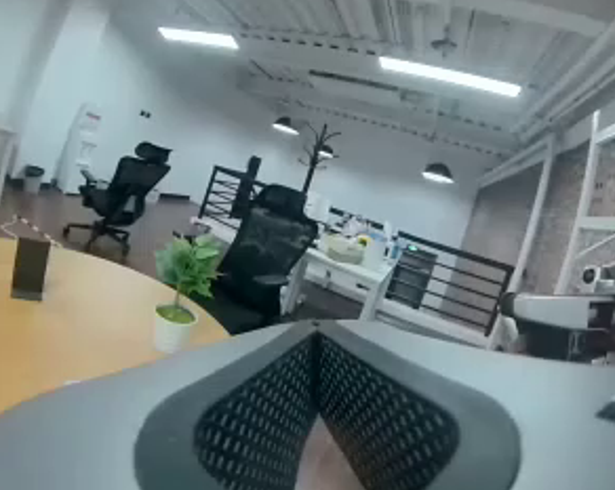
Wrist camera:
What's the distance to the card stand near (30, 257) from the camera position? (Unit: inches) 26.8 inches.
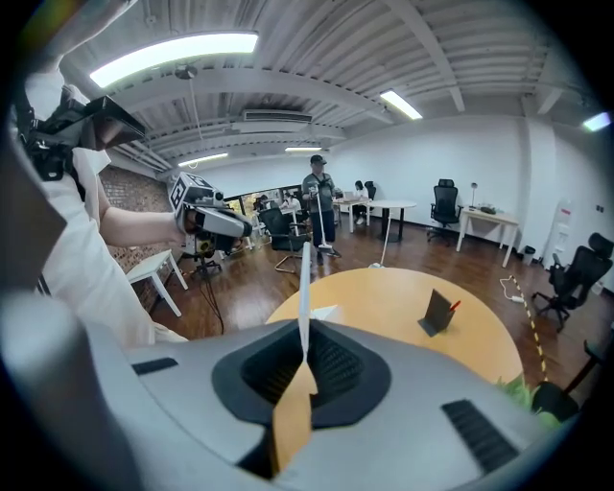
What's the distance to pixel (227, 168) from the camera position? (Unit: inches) 171.3 inches.
